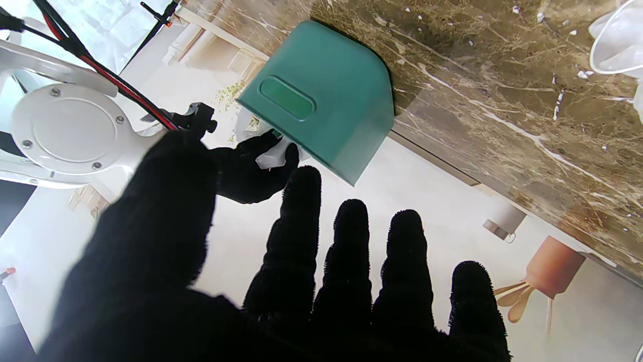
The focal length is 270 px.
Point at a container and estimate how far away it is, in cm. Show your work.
Pixel: (322, 97)
Edge pixels: (295, 141), (365, 45)
Apparent size = √((365 - 295)² + (141 - 45)²) = 119 px
Physical size ≈ 14.2 cm
Distance = focal length · physical size / apparent size = 270 · 14.2 / 119 = 32.2 cm
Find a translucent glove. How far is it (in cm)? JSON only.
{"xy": [621, 37], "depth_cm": 13.5}
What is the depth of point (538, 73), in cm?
20.0
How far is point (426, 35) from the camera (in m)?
0.243
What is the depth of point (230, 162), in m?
0.349
